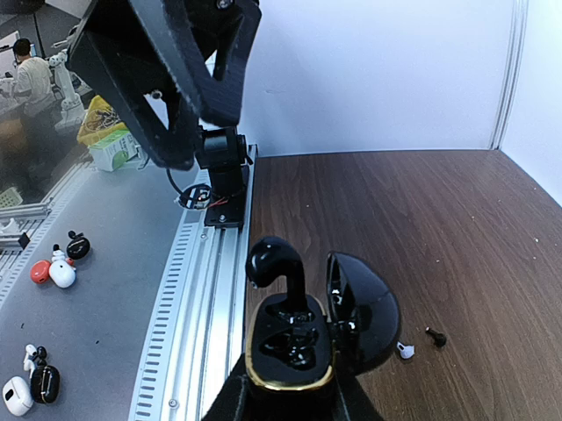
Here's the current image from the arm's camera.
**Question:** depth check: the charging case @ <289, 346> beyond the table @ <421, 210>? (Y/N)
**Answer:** N

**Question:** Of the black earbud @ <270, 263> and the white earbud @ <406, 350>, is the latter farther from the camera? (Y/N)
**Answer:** Y

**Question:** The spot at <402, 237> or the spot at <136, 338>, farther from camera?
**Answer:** The spot at <402, 237> is deeper.

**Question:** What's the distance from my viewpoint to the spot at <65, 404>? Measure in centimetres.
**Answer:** Looks like 24.0cm.

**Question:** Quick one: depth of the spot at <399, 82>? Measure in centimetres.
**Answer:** It's 64.6cm away.

